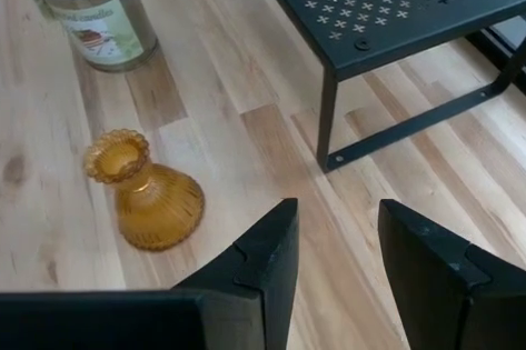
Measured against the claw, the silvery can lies left.
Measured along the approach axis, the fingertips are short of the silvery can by 0.235 m.
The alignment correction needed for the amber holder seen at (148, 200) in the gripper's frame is 0.121 m left and 0.061 m down.
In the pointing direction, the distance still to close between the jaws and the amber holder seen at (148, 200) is 0.121 m.
